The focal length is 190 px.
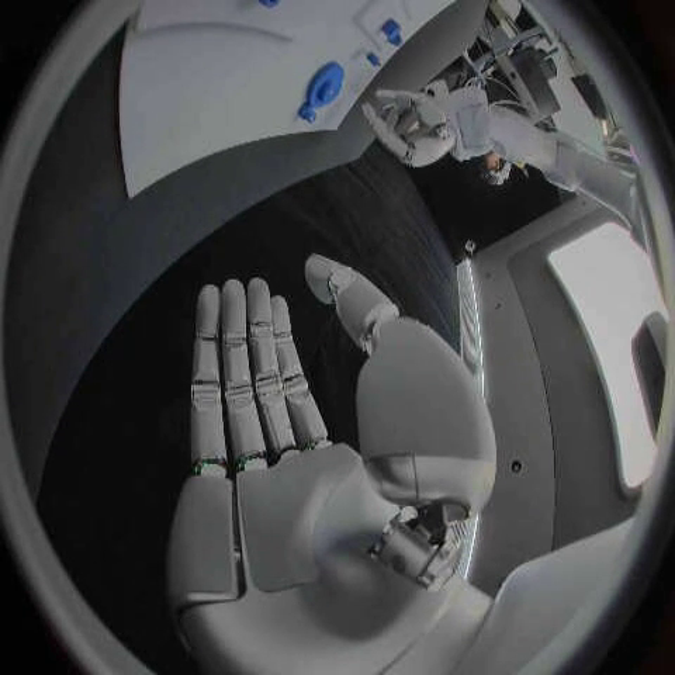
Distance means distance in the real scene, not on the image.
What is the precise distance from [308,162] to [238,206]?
0.199 meters

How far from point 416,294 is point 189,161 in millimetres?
1569

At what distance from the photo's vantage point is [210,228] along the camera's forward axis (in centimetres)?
24.7

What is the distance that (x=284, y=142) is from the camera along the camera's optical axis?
0.767ft

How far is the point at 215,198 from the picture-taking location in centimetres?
20.7

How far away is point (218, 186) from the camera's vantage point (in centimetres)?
19.3

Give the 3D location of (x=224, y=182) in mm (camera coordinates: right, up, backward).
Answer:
(-144, 165, -196)

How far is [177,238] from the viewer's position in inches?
7.30

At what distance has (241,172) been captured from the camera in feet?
0.690

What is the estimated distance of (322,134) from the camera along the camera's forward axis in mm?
296

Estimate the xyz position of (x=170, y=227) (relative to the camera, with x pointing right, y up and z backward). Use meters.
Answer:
(-0.190, 0.103, -0.160)

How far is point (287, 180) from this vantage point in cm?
36.0

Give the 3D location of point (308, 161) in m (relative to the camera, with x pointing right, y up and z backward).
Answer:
(-0.053, 0.318, -0.356)

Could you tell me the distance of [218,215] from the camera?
24.2cm
